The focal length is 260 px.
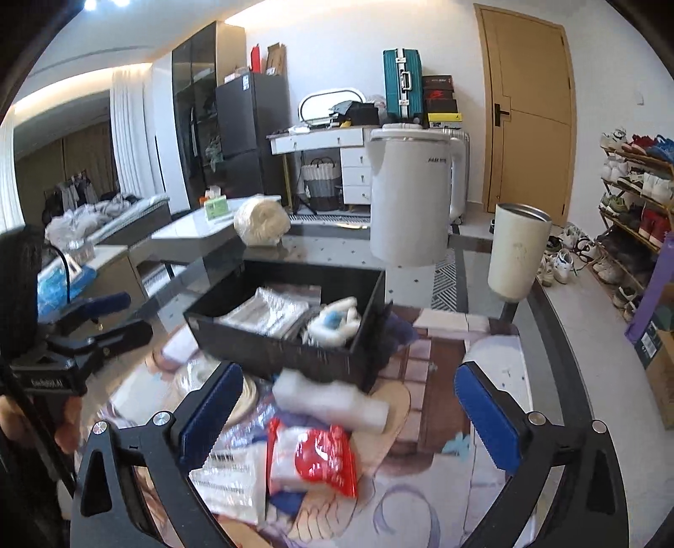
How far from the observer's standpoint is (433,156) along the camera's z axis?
32.9cm

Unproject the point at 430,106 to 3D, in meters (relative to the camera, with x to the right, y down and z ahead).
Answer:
(0.616, -1.408, 1.519)

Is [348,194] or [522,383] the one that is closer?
[522,383]

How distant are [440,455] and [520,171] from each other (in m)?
2.530

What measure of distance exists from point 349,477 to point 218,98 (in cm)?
288.0

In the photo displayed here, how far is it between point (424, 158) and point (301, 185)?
7.467ft

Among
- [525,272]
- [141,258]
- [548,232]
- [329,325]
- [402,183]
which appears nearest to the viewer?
[329,325]

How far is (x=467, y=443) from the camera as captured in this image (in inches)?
6.70

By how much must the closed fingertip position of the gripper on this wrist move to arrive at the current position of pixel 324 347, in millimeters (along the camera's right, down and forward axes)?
(-19, 2, 47)

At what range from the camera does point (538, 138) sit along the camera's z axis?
60.45 inches

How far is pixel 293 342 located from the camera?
0.183 metres

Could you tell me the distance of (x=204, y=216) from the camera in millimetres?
1230

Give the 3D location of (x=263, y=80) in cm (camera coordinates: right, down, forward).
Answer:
(-79.3, -195.7, 169.6)

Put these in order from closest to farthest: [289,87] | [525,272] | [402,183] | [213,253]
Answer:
1. [525,272]
2. [402,183]
3. [213,253]
4. [289,87]

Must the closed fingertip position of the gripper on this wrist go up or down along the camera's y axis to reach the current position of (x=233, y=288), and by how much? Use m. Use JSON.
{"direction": "up", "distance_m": 0.041}

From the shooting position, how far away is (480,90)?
1.504m

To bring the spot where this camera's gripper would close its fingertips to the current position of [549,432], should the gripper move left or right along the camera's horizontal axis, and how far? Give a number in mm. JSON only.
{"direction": "right", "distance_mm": 59}

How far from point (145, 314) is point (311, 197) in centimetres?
212.0

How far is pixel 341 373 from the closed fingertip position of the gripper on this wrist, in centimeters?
6.0

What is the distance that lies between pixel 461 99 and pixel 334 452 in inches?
98.59

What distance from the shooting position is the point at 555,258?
1.165m

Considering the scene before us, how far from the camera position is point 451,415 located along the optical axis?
196 mm

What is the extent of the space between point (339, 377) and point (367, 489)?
0.091 metres

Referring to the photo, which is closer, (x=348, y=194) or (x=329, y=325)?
(x=329, y=325)

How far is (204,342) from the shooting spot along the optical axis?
0.754 feet

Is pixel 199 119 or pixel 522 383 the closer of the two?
pixel 522 383

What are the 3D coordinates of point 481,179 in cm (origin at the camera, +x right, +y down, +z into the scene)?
(121.4, -103.6, 200.0)
